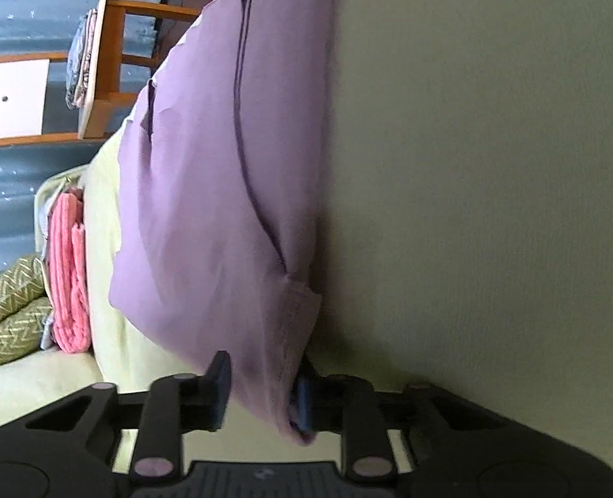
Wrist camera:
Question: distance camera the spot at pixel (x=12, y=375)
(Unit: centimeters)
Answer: roughly 67.5 centimeters

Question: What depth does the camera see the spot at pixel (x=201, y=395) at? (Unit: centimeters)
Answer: roughly 9.3 centimeters

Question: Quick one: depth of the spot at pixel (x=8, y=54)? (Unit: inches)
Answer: roughly 41.7 inches

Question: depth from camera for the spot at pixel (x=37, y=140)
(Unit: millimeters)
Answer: roughly 977 millimeters

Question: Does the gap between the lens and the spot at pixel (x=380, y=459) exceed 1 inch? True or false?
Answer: true

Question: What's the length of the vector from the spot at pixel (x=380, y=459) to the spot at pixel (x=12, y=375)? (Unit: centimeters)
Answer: roughly 100.2 centimeters

